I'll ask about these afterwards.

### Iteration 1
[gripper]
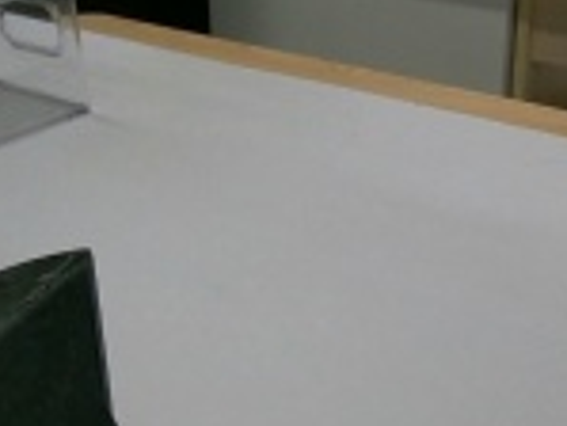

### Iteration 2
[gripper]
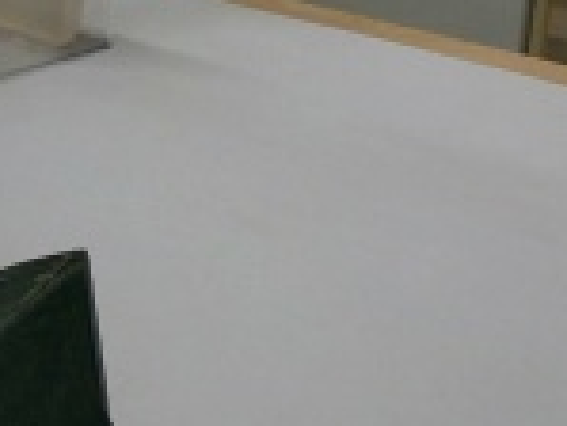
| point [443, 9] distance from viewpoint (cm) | 161.7 |
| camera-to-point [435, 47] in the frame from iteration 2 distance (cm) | 55.8 |
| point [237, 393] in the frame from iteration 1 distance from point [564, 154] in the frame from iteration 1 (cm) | 23.9 |
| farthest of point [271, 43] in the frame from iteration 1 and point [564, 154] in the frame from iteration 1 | point [271, 43] in the frame from iteration 1 |
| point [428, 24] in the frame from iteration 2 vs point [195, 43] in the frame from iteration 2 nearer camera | point [195, 43] in the frame from iteration 2 |
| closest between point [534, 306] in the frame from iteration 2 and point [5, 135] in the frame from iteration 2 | point [534, 306] in the frame from iteration 2 |
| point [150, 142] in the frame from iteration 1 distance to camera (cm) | 45.8 |
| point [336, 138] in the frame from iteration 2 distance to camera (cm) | 37.9 |
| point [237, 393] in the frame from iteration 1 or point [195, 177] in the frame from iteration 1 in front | point [237, 393] in the frame from iteration 1 |
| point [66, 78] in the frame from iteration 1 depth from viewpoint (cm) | 48.9 |
